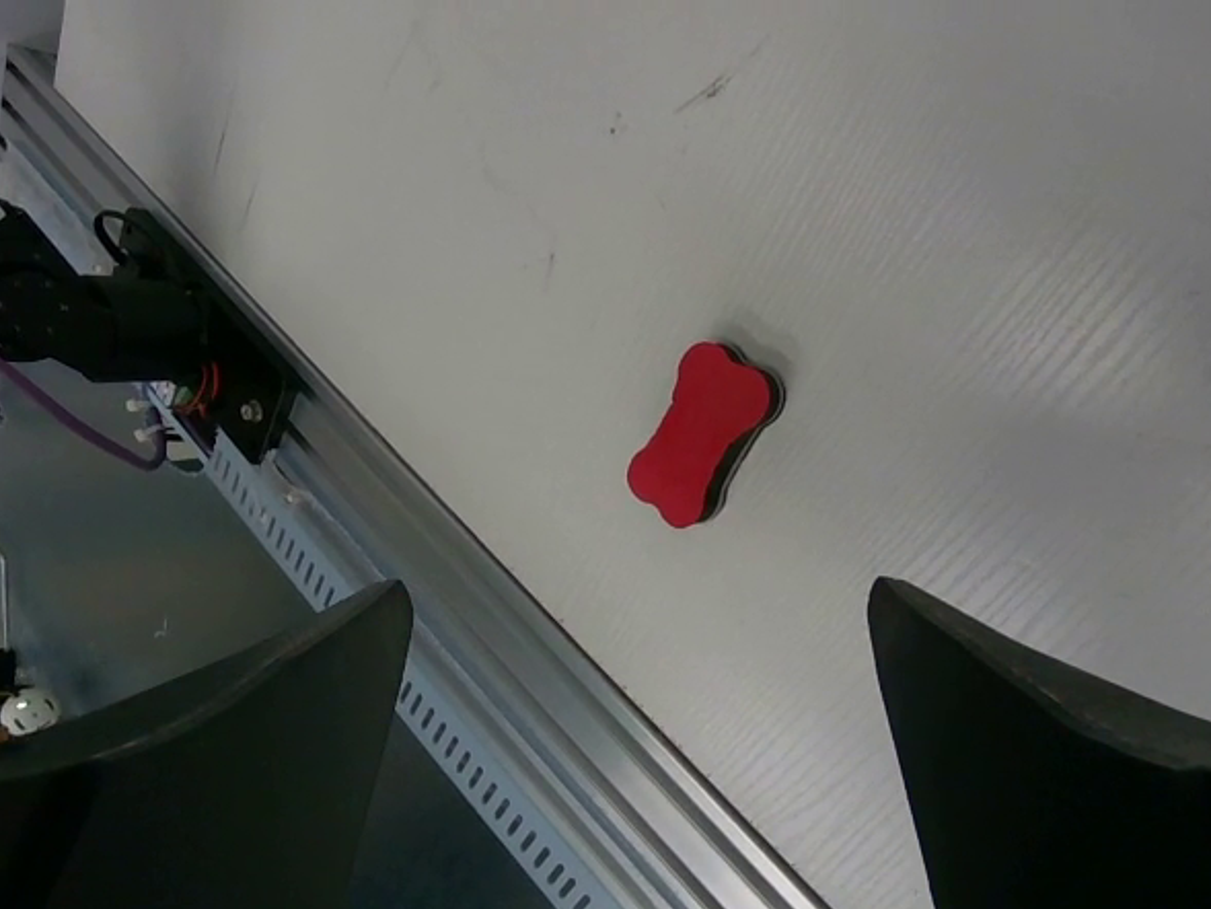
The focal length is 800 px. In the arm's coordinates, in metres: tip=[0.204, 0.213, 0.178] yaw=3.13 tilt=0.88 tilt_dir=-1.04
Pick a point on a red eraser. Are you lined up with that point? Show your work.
Red eraser: pixel (726, 400)
Spot straight below the gripper: (889, 491)
Offset right in the image ≈ -0.059 m
Offset up in the image ≈ 0.032 m
Image right, in the arm's axes = (cos(yaw), sin(yaw)) = (cos(3.13), sin(3.13)) = (-1.000, 0.012)
Image up, in the arm's axes = (-sin(yaw), cos(yaw)) = (-0.012, -1.000)
Move = offset right × image right + offset up × image up = -0.059 × (-1.000, 0.012) + 0.032 × (-0.012, -1.000) = (0.059, -0.033) m
Target = tip + move = (0.204, 0.213) + (0.059, -0.033) = (0.263, 0.180) m
Distance to move = √(0.059² + (-0.033)²) = 0.068 m
Lined up (within 0.02 m)? 0.068 ≥ 0.02, so no
